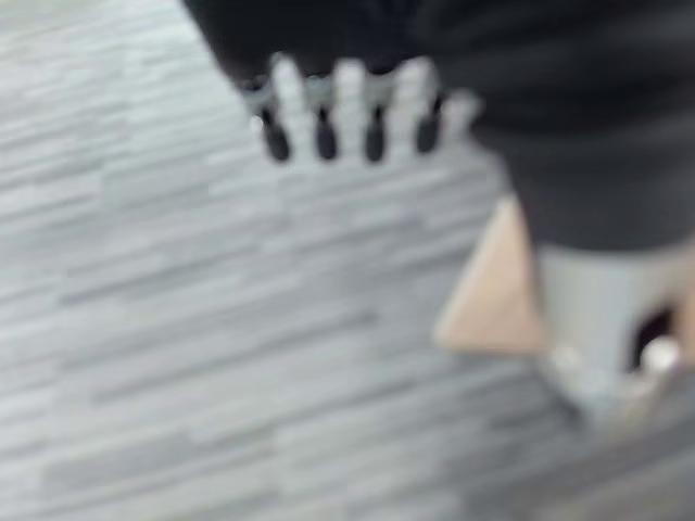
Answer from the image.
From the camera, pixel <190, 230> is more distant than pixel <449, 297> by 12.2 cm.
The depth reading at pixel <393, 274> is 52.6 cm.
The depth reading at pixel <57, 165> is 75.5 cm.
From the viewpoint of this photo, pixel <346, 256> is 55.3 cm away.
